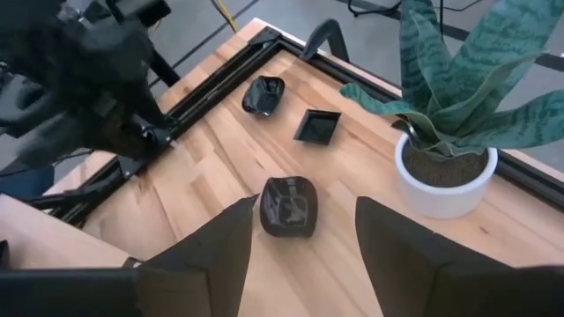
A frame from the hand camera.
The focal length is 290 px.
The axial distance from the jaws to the potted plant is 0.16 m.
The off-center distance of the small square plate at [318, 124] from the gripper centerline is 0.05 m right.
The lateral offset of the potted plant from the gripper fingertips is 0.14 m right.
